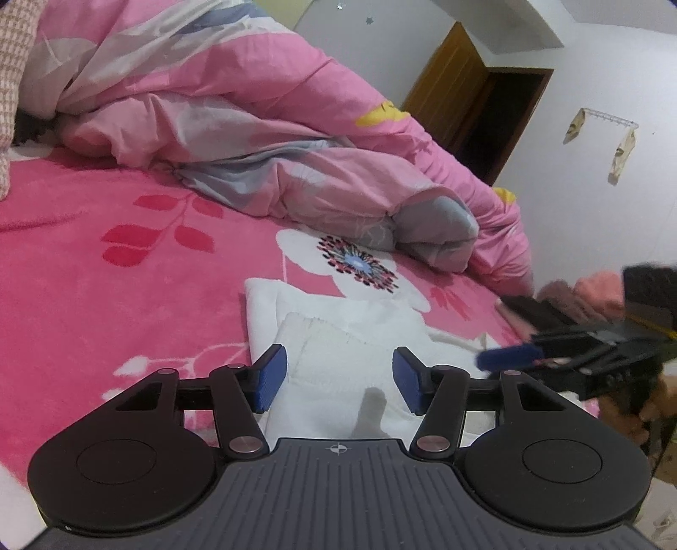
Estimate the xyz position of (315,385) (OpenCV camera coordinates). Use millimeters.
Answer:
(-11, 53, 151)

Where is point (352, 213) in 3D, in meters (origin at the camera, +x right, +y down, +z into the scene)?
(0.020, -0.098, 0.470)

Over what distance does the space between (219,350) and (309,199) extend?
0.945ft

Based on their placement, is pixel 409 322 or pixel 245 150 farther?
pixel 245 150

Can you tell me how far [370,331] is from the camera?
0.890 ft

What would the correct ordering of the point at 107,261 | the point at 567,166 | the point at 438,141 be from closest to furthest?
1. the point at 107,261
2. the point at 567,166
3. the point at 438,141

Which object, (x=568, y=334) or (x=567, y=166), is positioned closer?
(x=568, y=334)

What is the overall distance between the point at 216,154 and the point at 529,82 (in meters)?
2.603

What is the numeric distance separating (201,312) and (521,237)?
86.8 centimetres

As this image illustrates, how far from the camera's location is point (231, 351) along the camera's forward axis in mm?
189

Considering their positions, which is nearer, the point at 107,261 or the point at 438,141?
the point at 107,261

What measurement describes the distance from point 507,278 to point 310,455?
868 millimetres

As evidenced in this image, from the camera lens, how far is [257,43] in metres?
0.316

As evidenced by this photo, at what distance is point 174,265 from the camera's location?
0.767 feet

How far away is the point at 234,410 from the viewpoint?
2.92 inches

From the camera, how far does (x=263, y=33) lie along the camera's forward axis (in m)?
0.320

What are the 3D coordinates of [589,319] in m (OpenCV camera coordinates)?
(0.647, 0.105, 0.628)

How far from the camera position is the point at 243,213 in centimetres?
40.5

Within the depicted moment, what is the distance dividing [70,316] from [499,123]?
277.5 centimetres

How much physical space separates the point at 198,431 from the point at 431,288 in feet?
1.577

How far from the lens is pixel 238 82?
1.082 feet

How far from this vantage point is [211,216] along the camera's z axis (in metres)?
0.349

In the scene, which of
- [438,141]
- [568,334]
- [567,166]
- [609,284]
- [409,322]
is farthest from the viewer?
[438,141]
